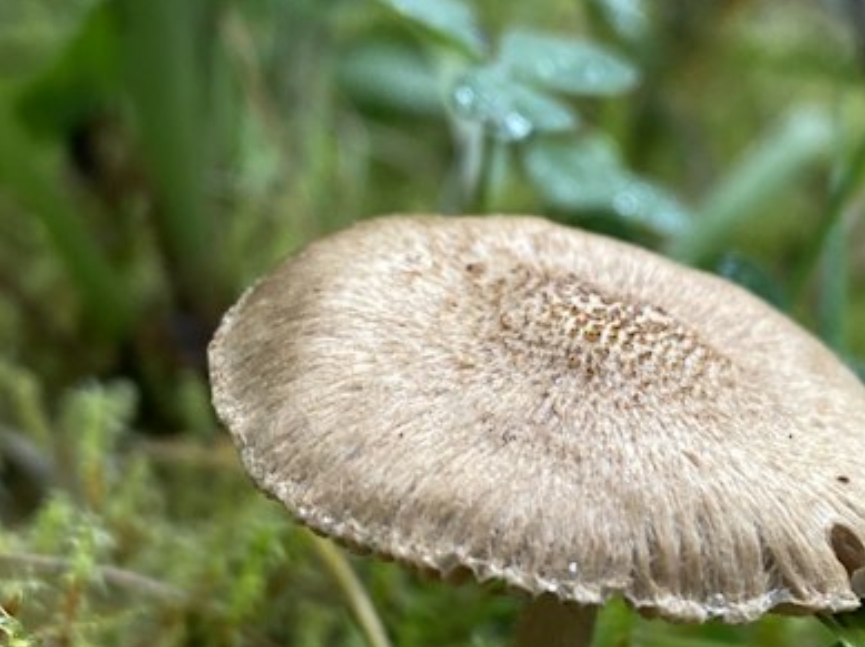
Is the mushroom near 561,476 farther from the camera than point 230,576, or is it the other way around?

point 230,576

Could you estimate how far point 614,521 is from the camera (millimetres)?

151 mm

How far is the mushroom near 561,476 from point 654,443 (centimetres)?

0.7 cm

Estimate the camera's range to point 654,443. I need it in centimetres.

15.6 cm

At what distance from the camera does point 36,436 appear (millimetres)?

222 mm

